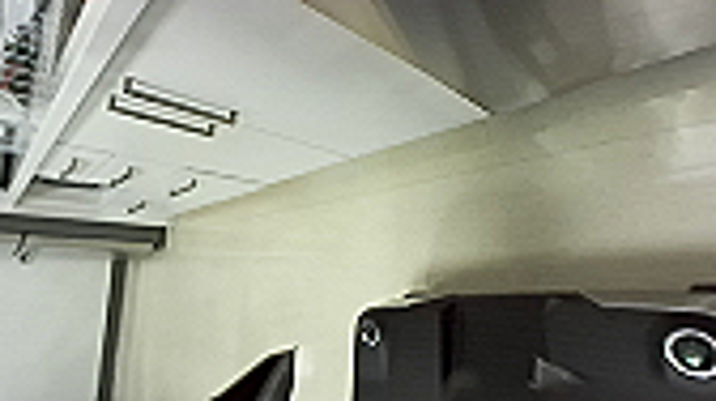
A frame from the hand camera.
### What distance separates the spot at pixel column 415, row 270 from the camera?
I'd say 1.118 m.

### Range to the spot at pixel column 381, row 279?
Close to 1.209 m.

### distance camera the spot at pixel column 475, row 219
Approximately 1.004 m.

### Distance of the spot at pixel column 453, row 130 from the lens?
Close to 1.093 m.

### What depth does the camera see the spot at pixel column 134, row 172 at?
I'd estimate 1.417 m.

